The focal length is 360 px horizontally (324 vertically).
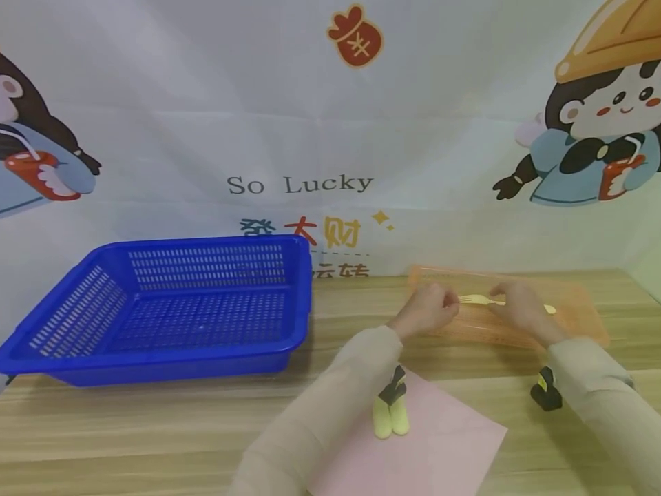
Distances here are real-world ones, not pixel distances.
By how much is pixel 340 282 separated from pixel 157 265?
0.319 m

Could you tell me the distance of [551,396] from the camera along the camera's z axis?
0.384 m

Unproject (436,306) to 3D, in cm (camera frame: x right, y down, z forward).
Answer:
(13.0, 8.0, 42.4)

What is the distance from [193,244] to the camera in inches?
24.78

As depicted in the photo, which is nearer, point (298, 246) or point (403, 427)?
point (403, 427)

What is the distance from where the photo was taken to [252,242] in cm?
63.1

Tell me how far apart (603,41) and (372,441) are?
22.67 inches

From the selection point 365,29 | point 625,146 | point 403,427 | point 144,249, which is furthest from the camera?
point 144,249

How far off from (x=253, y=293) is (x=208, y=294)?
7.9 cm

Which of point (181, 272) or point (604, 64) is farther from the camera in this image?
point (181, 272)

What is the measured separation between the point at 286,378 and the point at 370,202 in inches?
12.39

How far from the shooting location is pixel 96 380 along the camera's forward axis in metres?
0.489

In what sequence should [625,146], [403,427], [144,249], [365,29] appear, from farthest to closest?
[144,249] → [625,146] → [403,427] → [365,29]

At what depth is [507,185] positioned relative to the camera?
51.1cm

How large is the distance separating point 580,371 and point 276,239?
474 millimetres

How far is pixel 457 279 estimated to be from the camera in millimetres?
571

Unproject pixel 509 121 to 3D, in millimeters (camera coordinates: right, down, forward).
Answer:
(236, -185, 449)

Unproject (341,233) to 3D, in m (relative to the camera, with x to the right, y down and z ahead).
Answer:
(0.020, -0.027, 0.610)

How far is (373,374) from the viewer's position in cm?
35.2

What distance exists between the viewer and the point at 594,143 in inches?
18.80

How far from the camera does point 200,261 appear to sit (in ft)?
2.112

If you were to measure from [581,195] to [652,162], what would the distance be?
0.107 metres

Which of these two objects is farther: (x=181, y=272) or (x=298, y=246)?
(x=181, y=272)
